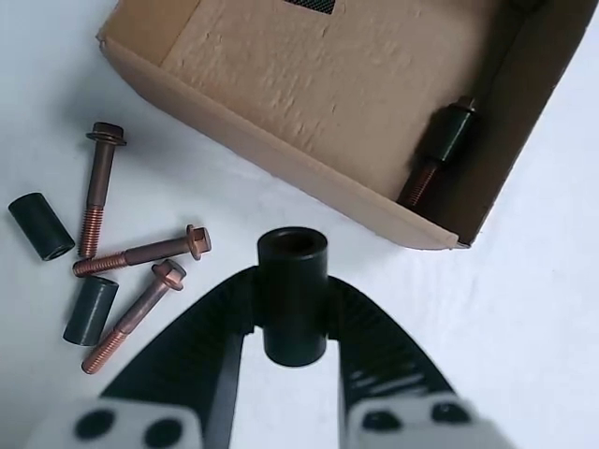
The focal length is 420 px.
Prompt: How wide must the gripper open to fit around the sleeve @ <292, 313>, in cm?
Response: 1.9 cm.

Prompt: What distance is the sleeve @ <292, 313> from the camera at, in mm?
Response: 123 mm.

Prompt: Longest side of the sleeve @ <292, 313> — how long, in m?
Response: 0.044 m.

